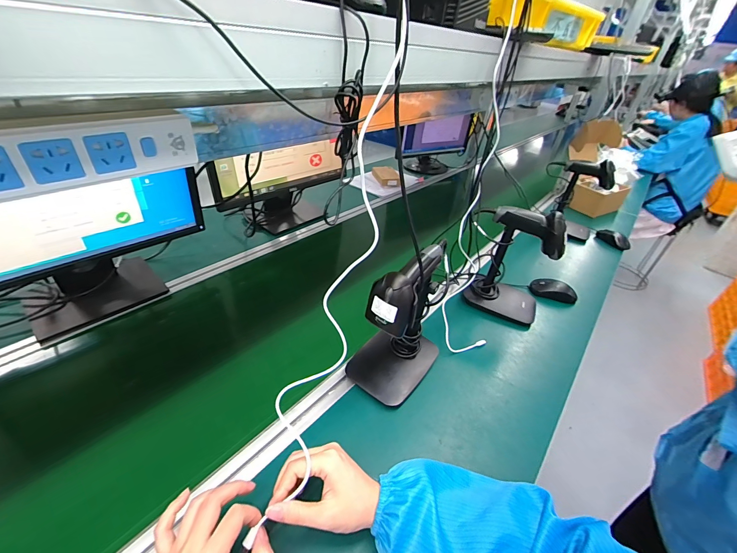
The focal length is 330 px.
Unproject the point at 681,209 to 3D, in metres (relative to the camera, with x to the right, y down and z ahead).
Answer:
(1.679, -0.360, 1.747)

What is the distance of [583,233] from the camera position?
3.809ft

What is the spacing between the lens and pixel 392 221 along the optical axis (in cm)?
172.7

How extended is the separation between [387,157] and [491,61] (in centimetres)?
107.3

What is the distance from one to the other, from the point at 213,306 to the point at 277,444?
560 mm

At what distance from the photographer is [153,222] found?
68.7 centimetres

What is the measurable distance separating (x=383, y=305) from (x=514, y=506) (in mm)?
288

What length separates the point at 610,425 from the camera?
1431 mm

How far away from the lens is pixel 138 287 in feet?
2.349

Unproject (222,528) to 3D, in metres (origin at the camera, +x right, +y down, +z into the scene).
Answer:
(-0.144, 0.249, 0.321)

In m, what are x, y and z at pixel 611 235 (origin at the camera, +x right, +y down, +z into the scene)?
(0.820, -0.140, 1.101)

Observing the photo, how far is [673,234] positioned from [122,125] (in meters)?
2.589

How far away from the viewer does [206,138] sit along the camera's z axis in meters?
0.395

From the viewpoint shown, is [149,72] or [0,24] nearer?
[0,24]

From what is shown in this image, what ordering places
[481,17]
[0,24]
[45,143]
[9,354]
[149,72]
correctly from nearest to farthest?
[0,24] → [149,72] → [45,143] → [481,17] → [9,354]

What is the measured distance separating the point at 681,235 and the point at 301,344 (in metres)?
2.326

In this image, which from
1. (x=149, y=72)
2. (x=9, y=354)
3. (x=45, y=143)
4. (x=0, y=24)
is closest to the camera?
(x=0, y=24)

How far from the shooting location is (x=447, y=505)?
0.392m

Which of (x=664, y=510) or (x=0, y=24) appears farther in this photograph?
(x=664, y=510)

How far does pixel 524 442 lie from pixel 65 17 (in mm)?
666

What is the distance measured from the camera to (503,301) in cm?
78.4

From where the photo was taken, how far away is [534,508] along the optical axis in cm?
39.5

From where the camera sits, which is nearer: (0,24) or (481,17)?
(0,24)
